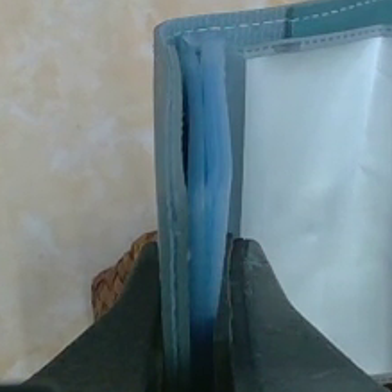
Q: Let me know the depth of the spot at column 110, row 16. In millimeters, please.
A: Roughly 482 millimeters.
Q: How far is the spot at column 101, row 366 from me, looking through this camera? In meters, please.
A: 0.089 meters or so.
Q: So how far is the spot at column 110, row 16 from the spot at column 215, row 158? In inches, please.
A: I get 15.0 inches.
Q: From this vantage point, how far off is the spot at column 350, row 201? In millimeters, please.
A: It's about 179 millimeters away.
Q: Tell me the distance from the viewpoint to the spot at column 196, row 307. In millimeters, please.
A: Looks like 107 millimeters.
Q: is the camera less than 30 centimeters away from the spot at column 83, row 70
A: no
